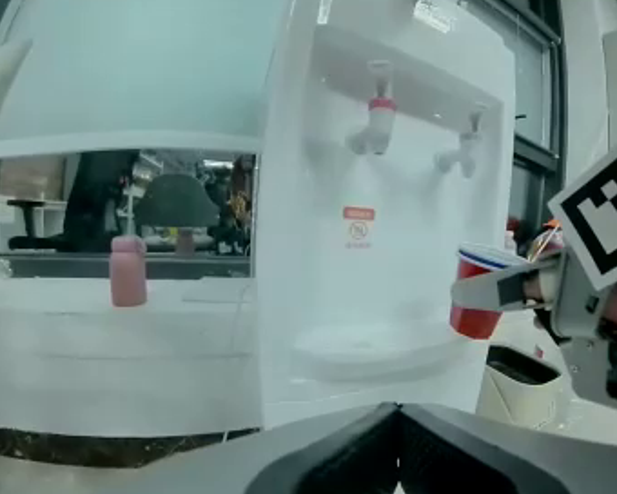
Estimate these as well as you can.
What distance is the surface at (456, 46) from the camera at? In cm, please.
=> 23.7 cm
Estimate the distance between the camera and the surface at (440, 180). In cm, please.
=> 27.8 cm
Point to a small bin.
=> (519, 391)
